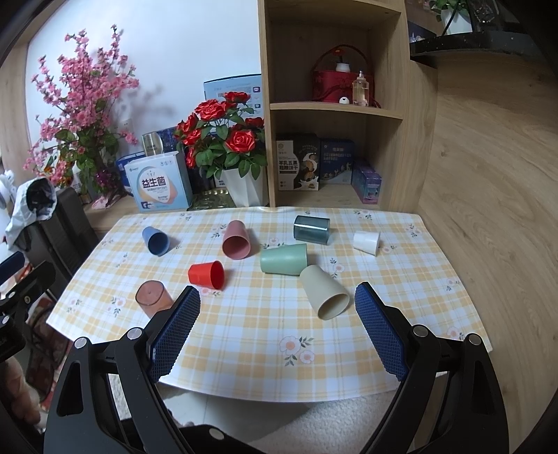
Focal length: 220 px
Q: depth of the spot at [201, 332]
Tell me briefly.
A: The depth is 37.0cm.
Q: depth of the spot at [244, 340]
Tell me briefly.
A: The depth is 35.7cm.
Q: depth of the spot at [258, 345]
Tell me briefly.
A: The depth is 34.8cm.
Q: depth of the spot at [408, 328]
Tell me briefly.
A: The depth is 7.1cm.
Q: depth of the spot at [194, 373]
Tell me briefly.
A: The depth is 29.8cm.
Q: depth of the spot at [237, 142]
Tell me briefly.
A: The depth is 52.7cm.
Q: How much distance lies between the spot at [201, 332] and the spot at [408, 328], point to point? Tell me briefly.
A: That's roughly 38.9cm.
Q: What's the range from the camera to the spot at [143, 303]? Tell me briefly.
A: 32.1cm.
